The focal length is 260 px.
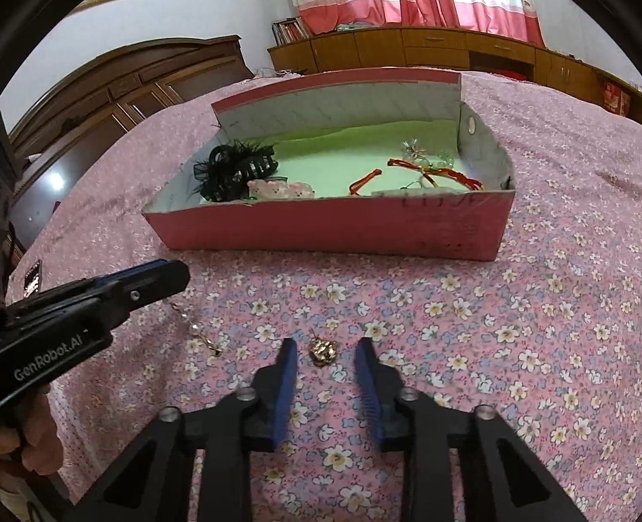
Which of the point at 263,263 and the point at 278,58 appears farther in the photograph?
the point at 278,58

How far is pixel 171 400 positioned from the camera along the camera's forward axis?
4.71 inches

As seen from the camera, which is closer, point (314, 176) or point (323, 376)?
point (323, 376)

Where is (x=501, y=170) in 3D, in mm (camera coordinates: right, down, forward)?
(120, -63, 136)

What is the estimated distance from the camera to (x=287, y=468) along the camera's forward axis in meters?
0.084

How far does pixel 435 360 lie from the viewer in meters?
0.103

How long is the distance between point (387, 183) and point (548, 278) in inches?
5.55

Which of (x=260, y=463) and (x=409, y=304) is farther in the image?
(x=409, y=304)

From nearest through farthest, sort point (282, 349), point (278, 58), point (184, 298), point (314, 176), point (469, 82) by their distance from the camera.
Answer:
1. point (282, 349)
2. point (184, 298)
3. point (314, 176)
4. point (469, 82)
5. point (278, 58)

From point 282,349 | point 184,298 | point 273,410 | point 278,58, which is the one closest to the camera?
point 273,410

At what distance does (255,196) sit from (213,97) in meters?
0.863

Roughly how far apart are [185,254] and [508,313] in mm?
241

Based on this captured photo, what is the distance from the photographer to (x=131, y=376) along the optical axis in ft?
0.446

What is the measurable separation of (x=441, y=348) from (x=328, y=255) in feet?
0.288

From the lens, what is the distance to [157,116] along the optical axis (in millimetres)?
656

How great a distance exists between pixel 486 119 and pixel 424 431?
0.367 meters

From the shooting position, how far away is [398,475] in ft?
0.237

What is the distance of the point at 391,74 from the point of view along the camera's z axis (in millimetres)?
191

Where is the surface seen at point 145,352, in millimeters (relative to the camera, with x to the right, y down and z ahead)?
(-127, 63, 148)

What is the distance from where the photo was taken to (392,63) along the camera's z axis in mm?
1595

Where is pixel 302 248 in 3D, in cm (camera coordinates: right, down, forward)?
(-1.2, -0.8, 16.9)

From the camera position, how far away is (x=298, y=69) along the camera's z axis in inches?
70.96

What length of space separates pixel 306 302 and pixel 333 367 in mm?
41
